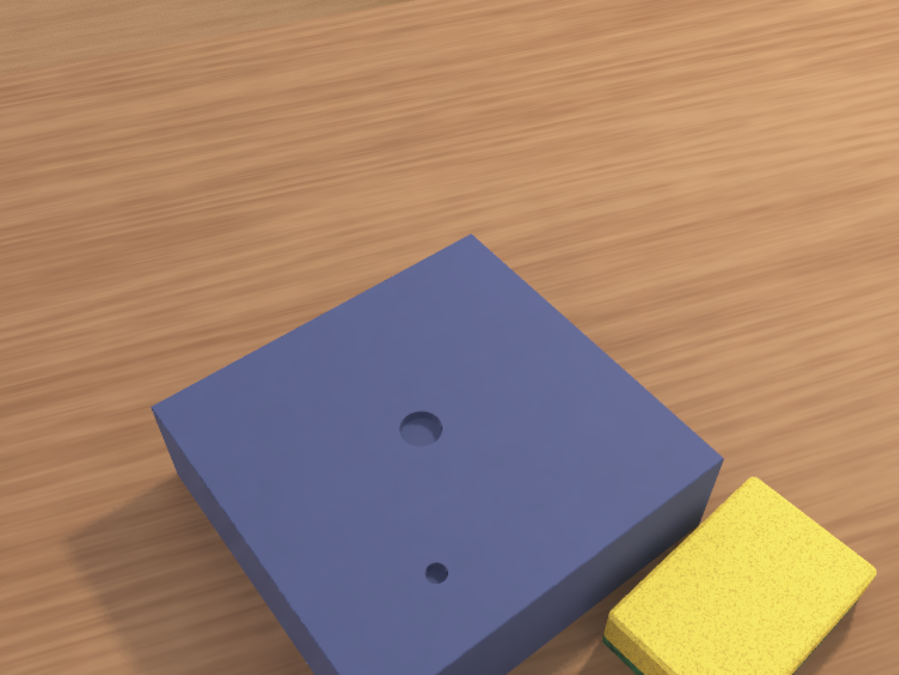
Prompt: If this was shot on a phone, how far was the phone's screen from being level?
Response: about 40°

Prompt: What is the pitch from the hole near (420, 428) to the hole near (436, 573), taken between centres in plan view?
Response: about 3 inches

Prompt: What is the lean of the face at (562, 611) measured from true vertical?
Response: about 0°

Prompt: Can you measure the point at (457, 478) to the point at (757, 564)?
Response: about 6 inches

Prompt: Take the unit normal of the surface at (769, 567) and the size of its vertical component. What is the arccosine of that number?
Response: about 0°

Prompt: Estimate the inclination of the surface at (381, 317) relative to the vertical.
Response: about 90°

